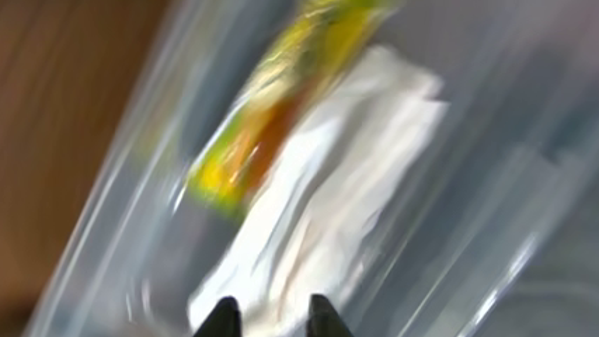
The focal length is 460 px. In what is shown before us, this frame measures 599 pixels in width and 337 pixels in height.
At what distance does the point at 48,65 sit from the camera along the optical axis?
0.795 ft

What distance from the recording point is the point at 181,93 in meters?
0.24

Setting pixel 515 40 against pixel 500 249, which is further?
pixel 500 249

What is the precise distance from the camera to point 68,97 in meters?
0.24

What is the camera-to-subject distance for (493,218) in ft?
0.81

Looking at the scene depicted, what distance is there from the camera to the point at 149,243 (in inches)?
10.02

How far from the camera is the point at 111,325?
26.6cm

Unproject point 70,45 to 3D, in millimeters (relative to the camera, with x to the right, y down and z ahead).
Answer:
(-125, -67, 240)

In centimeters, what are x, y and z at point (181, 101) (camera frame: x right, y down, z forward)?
(-6.3, -3.5, 23.8)

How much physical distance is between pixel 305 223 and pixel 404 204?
5.7 cm

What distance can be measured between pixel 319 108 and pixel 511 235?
0.415 feet

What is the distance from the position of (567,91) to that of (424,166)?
78 millimetres

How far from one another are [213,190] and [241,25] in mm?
84

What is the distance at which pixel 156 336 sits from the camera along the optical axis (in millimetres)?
266

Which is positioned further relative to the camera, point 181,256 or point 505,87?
point 181,256

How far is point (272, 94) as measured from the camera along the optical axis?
0.21 m

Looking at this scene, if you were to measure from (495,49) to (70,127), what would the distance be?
9.03 inches

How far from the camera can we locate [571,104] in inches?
9.30

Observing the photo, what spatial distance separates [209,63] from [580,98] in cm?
18.7

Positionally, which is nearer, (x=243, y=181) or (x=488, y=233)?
(x=243, y=181)

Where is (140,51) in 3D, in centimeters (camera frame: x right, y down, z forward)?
(-8.5, -6.3, 23.9)
